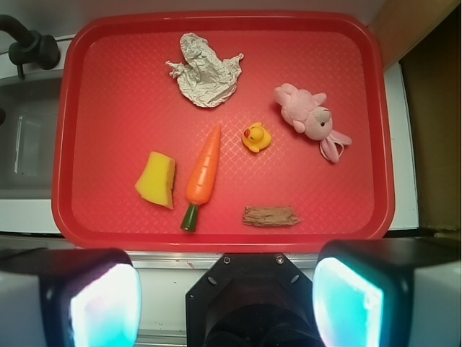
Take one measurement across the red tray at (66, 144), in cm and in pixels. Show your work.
True span ~ 43.8 cm
Opposite edges: (57, 130), (389, 132)
Span in the image = sqrt((389 - 57)**2 + (132 - 130)**2) = 332 px
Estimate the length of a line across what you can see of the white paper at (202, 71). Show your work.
True span ~ 7.1 cm
Opposite edges: (190, 100), (212, 49)
Span in the image = sqrt((212 - 190)**2 + (100 - 49)**2) = 56 px
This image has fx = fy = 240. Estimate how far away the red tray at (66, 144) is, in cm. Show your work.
Depth = focal length * true span / span in the image = 240 * 43.8 / 332 = 31.7 cm
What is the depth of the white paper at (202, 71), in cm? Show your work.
Depth = focal length * true span / span in the image = 240 * 7.1 / 56 = 30.4 cm
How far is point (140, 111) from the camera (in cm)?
32.1
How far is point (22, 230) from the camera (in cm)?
31.5
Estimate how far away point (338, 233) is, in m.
0.299
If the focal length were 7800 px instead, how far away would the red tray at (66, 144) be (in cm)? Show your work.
Depth = focal length * true span / span in the image = 7800 * 43.8 / 332 = 1029.0 cm
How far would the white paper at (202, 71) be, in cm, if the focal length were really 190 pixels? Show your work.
Depth = focal length * true span / span in the image = 190 * 7.1 / 56 = 24.1 cm
